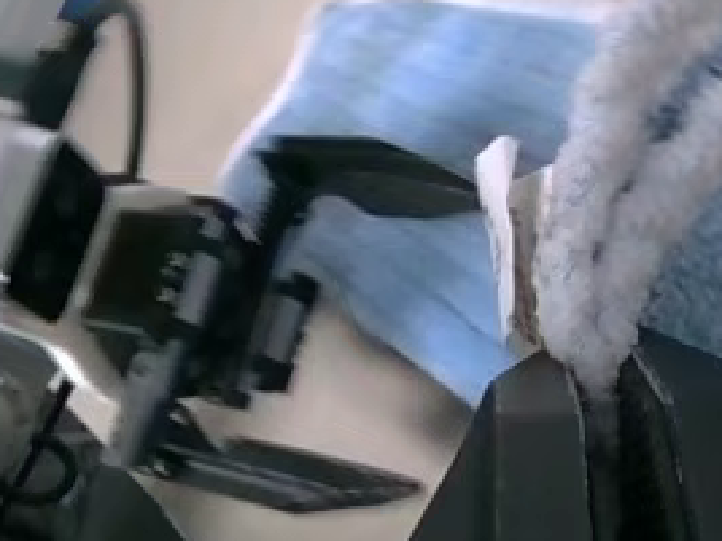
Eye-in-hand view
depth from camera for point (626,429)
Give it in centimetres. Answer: 8.0 cm
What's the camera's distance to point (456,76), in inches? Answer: 13.0 in
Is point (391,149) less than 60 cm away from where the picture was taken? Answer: yes
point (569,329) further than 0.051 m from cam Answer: yes
